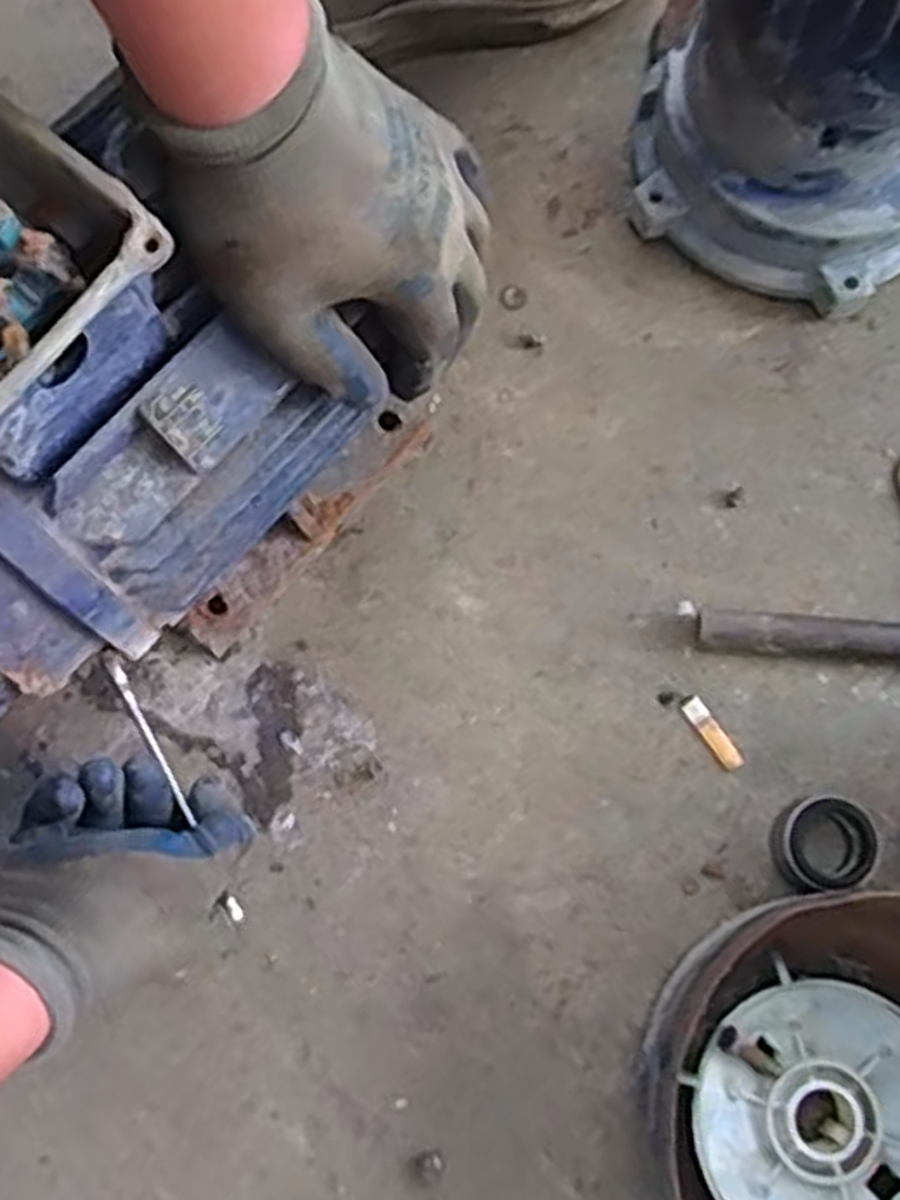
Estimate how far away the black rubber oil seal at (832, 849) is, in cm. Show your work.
Opposite edges: (770, 843), (881, 843)
Physical size ≈ 5.5 cm
Apparent size = 881 - 770 = 111 px
Focal length ≈ 1060 px
Distance from the camera = focal length * physical size / apparent size = 1060 * 5.5 / 111 = 52.5 cm
